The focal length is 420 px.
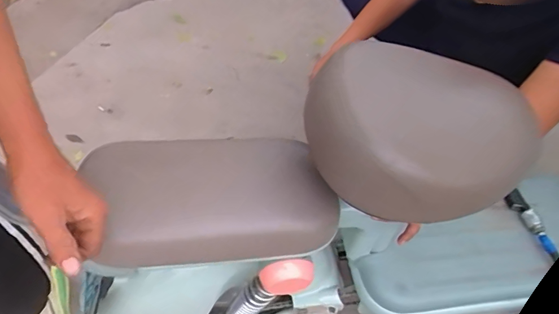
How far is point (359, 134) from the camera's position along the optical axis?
408 mm

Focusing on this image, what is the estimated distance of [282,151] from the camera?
593mm

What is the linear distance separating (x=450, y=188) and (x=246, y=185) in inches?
10.41

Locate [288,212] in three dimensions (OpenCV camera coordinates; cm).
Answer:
(1.1, 7.2, 54.7)

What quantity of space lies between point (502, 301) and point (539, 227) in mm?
159

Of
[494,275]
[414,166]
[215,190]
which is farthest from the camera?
[494,275]

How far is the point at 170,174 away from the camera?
1.795 ft

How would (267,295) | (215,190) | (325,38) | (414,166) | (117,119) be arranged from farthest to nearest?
(325,38) → (117,119) → (267,295) → (215,190) → (414,166)

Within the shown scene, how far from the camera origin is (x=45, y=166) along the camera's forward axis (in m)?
0.395

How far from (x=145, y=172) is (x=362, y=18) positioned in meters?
0.835

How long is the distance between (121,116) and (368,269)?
3.329 feet

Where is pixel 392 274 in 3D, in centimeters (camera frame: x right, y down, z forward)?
(19.3, 20.1, 71.6)

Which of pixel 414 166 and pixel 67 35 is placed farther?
pixel 67 35

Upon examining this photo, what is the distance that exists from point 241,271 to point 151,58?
1.145 meters

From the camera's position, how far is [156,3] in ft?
5.557

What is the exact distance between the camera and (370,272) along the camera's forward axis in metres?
0.722

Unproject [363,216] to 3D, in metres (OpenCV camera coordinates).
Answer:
(0.124, 0.087, 0.613)

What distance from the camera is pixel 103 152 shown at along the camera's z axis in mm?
525

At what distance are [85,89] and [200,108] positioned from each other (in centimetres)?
38.9

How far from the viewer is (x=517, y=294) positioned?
0.734m

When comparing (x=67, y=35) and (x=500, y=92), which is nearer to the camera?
(x=500, y=92)

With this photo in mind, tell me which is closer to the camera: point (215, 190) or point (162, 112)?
point (215, 190)

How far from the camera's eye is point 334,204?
1.799 feet
